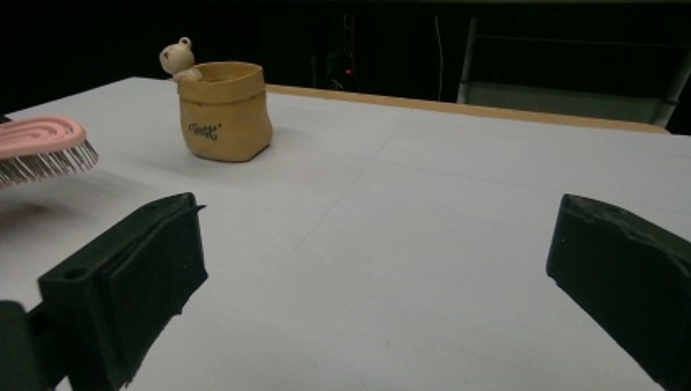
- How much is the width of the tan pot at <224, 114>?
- 7.6 cm.
